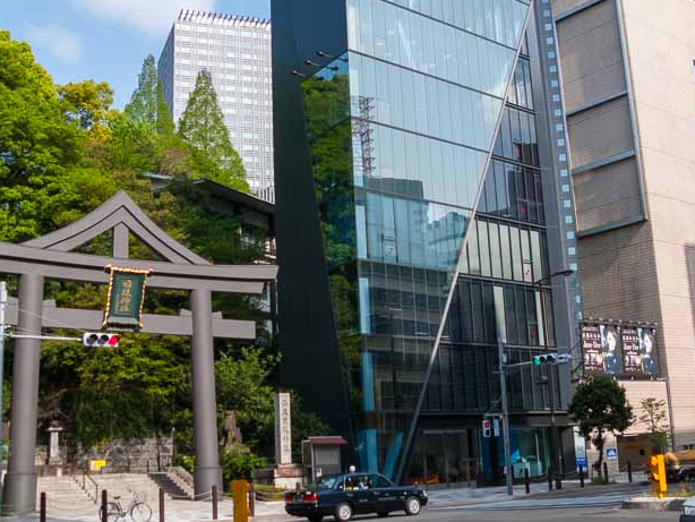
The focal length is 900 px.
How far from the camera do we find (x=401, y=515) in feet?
96.3

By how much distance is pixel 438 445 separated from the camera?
47.3 metres

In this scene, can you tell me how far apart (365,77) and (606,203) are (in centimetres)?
2343

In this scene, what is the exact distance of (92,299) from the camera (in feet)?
145

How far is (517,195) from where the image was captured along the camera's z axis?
54911 mm

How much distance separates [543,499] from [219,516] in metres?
12.2

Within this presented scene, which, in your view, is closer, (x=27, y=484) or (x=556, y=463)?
(x=27, y=484)

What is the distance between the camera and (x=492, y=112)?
180ft

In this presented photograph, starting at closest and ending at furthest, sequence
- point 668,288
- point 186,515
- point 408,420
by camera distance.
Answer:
point 186,515 < point 408,420 < point 668,288

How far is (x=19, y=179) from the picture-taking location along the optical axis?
4860 cm

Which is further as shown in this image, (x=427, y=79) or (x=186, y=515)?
(x=427, y=79)

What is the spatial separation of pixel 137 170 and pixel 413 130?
55.0 feet

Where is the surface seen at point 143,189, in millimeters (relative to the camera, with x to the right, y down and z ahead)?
(-11061, -3879, 49079)

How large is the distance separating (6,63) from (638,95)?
40638mm

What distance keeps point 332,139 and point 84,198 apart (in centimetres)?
1318

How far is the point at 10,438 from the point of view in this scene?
1270 inches

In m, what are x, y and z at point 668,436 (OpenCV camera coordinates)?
(19.76, 10.81, 54.76)

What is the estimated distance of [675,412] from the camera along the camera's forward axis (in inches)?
2261

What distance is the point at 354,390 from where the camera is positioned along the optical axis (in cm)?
4539

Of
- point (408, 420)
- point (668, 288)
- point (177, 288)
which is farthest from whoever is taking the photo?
point (668, 288)

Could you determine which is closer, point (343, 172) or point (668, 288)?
point (343, 172)

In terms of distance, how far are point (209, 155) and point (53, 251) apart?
107 ft

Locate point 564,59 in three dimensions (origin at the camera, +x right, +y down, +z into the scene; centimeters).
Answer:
(1650, -1534, 6716)
